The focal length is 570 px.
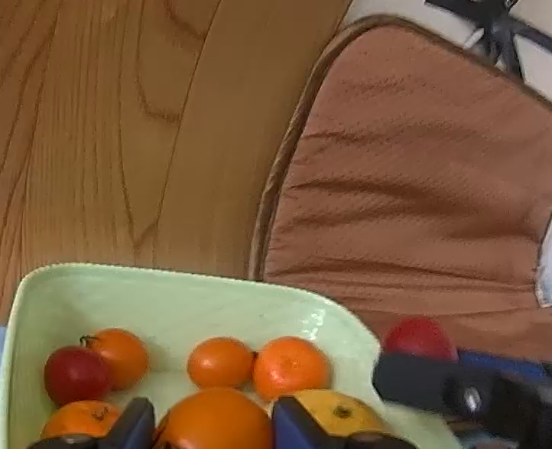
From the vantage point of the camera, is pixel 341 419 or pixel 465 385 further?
pixel 341 419

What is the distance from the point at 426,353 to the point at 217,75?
22.8cm

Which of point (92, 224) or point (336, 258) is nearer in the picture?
point (92, 224)

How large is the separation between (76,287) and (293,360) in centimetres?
11.5

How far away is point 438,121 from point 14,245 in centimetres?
32.1

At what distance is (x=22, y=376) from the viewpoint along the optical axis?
201 mm

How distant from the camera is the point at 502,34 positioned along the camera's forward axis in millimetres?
453

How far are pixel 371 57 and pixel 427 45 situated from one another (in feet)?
0.173

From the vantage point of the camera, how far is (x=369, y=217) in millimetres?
445

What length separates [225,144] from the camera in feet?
1.235

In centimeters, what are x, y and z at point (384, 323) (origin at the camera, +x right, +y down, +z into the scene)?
(8.2, 7.3, 41.8)

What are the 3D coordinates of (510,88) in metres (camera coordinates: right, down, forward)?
(0.209, -0.123, 0.469)

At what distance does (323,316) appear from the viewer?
1.024ft

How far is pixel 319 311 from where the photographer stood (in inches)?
12.35

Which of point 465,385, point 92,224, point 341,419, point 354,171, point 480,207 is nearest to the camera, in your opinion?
point 465,385

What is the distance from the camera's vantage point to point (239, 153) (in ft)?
1.265

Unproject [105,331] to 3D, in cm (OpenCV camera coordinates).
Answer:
(-8.3, 5.2, 26.7)

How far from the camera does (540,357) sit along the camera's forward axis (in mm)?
438

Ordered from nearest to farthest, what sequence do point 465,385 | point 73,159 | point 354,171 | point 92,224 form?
point 465,385 < point 73,159 < point 92,224 < point 354,171

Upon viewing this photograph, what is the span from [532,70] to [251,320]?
38.7cm

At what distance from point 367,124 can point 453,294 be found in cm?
19.1

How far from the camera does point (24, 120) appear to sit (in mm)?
299

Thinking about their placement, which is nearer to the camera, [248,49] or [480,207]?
[248,49]
